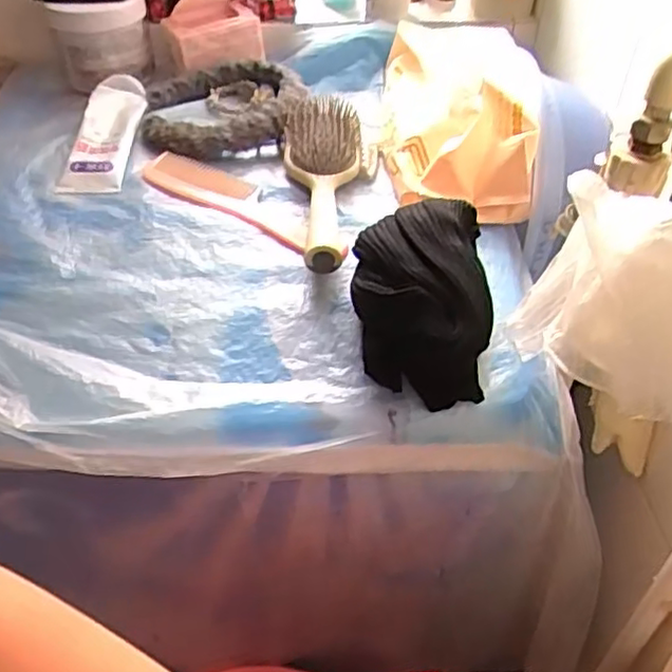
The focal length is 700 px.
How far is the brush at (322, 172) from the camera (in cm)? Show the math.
Edges: (322, 94), (322, 273)
Real size across the view ≈ 15.5 cm
Size in the image = 273 - 94 = 179 px
Distance from the camera = focal length · real size / size in the image = 700 · 15.5 / 179 = 60.6 cm
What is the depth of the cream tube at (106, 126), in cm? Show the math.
Edges: (130, 75), (85, 193)
Real size across the view ≈ 12.1 cm
Size in the image = √((130 - 85)² + (193 - 75)²) = 126 px
Distance from the camera = focal length · real size / size in the image = 700 · 12.1 / 126 = 67.2 cm
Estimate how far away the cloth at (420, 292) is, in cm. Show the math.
Edges: (404, 206), (441, 411)
Real size across the view ≈ 15.3 cm
Size in the image = √((441 - 404)² + (411 - 206)²) = 208 px
Distance from the camera = focal length · real size / size in the image = 700 · 15.3 / 208 = 51.5 cm
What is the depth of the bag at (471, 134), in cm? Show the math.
Edges: (483, 26), (483, 224)
Real size across the view ≈ 18.9 cm
Size in the image = 224 - 26 = 198 px
Distance from the camera = focal length · real size / size in the image = 700 · 18.9 / 198 = 66.8 cm
